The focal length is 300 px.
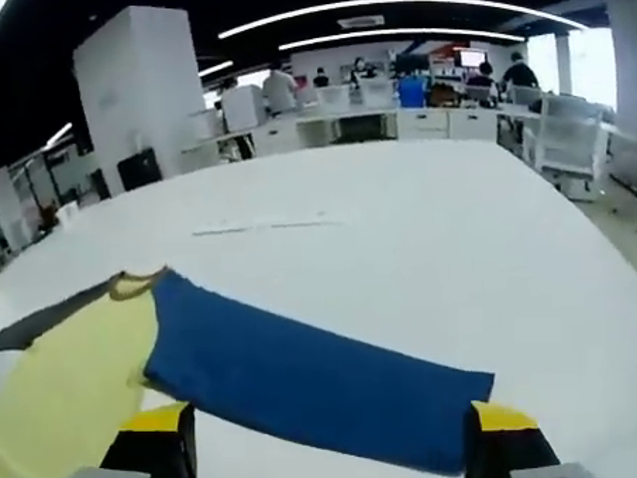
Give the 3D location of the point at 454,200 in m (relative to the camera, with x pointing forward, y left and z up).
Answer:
(0.477, -0.233, 0.071)

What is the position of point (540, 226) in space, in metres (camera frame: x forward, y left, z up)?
(0.362, -0.333, 0.031)

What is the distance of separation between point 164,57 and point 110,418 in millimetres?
3470

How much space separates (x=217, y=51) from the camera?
16.398 feet

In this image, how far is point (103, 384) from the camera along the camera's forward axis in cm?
24.2

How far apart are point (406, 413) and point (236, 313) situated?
21.1cm

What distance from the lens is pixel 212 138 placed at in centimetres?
250.1

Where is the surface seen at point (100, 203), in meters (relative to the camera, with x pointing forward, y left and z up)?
(1.274, 1.150, 0.228)

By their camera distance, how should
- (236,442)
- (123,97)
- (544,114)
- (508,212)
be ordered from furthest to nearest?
(123,97), (544,114), (508,212), (236,442)

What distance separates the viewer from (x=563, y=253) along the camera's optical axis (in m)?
0.297

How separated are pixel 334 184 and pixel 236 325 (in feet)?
1.384

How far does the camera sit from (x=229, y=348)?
26.8cm

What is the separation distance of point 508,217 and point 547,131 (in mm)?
1813

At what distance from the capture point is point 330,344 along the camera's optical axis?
0.252 metres

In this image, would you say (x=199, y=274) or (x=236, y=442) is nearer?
(x=236, y=442)

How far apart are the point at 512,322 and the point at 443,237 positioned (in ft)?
0.555

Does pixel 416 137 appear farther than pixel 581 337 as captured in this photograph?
Yes

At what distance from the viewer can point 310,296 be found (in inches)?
12.69

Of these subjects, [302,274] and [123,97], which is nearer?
[302,274]

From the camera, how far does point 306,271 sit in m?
0.367

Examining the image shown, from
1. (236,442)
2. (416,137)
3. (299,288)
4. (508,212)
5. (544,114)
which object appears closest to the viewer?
(236,442)

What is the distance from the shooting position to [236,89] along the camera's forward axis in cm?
227.8

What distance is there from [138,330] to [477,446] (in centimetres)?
37.6
